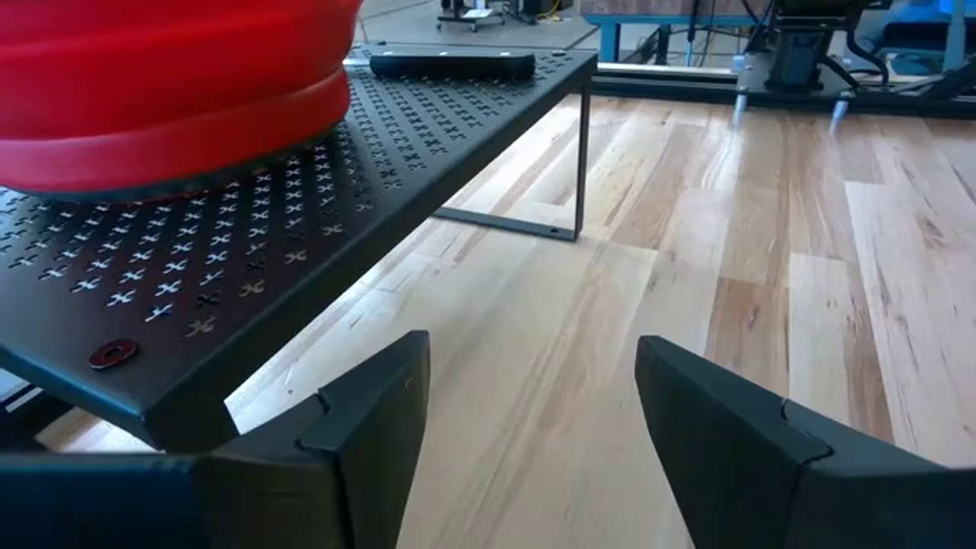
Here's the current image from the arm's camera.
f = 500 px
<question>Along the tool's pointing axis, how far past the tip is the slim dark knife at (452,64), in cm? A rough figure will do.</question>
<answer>23 cm</answer>
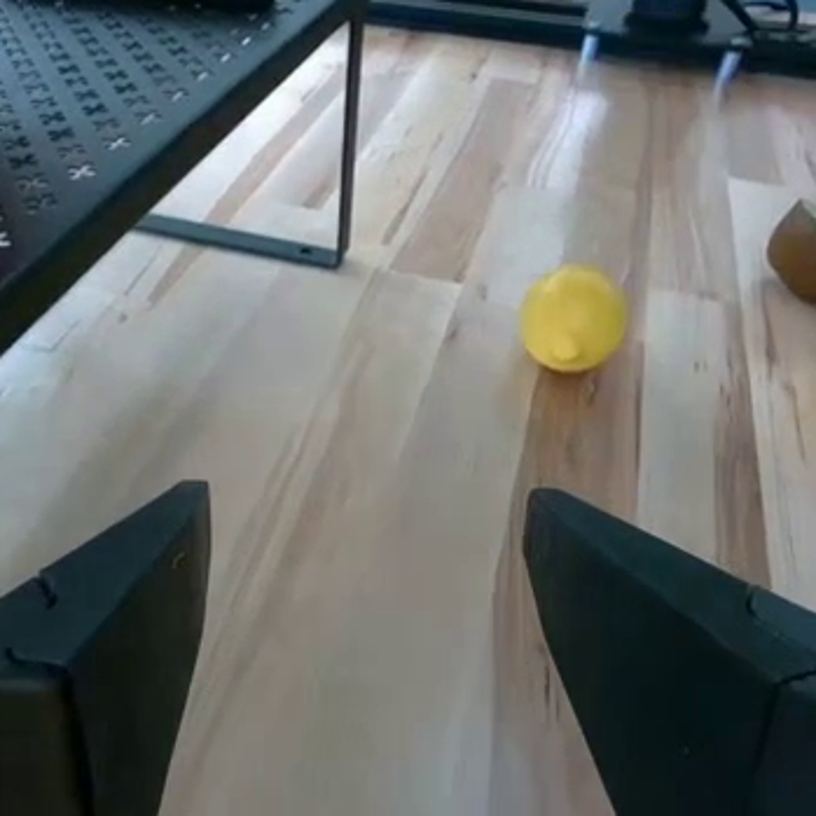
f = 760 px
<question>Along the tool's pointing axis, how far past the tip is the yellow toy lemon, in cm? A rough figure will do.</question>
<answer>21 cm</answer>
